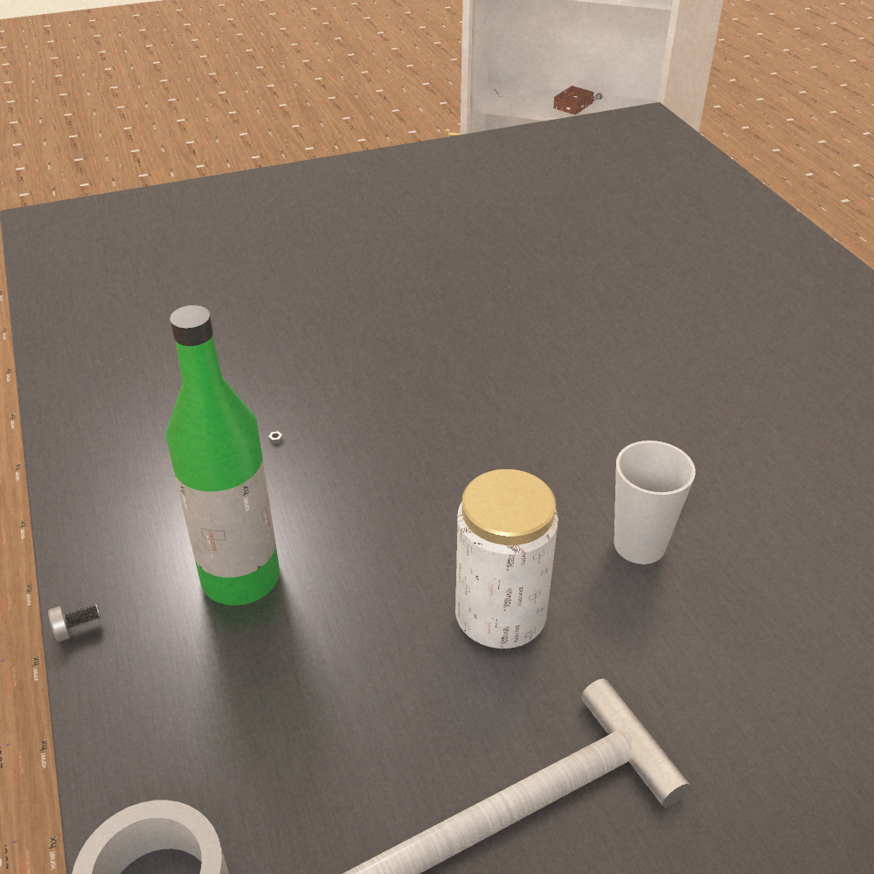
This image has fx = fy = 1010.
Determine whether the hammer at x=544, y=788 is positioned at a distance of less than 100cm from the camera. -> Yep.
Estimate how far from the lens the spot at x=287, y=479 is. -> 107cm.
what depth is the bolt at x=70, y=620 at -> 91cm.
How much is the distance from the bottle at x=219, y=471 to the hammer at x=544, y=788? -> 36cm.
